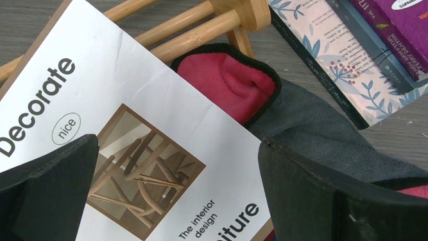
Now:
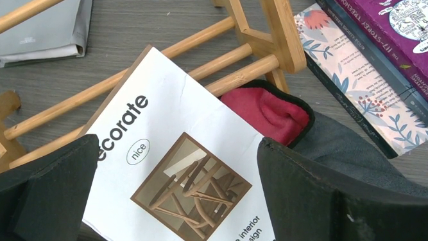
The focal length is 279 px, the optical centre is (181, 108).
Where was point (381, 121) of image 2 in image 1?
[353, 89]
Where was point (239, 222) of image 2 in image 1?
[191, 208]
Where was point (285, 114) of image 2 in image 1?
[249, 82]
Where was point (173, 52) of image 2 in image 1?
[122, 11]
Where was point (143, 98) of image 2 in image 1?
[68, 61]
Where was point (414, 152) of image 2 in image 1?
[385, 122]
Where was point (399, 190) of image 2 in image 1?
[369, 164]
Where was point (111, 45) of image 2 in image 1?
[55, 6]
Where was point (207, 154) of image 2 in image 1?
[152, 130]
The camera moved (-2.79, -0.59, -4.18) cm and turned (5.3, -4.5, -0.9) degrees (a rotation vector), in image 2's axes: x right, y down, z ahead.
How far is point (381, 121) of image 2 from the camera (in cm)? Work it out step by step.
In image 1: (353, 89)
Lens distortion: small
Corrected for the turn = (353, 89) rotated by (-5.3, 4.5, 0.9) degrees = (385, 118)
Disparity in x = 385 - 381 = 4 px, too small to triangulate
Depth by eye ≈ 29.0 cm
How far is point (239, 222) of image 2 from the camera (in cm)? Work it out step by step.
In image 1: (191, 208)
Lens distortion: small
Corrected for the turn = (191, 208) rotated by (-5.3, 4.5, 0.9) degrees = (212, 239)
Disparity in x = 212 - 239 = -27 px
Pixels from centre = 212 - 181 = 31 px
Depth = (focal length * move right - pixels from centre * move ahead) / disparity = (279 * (-2.79) - 31 * (-4.18)) / (-27) = (-778.41 - (-129.58)) / (-27) = -648.83 / (-27) = 24.0 cm
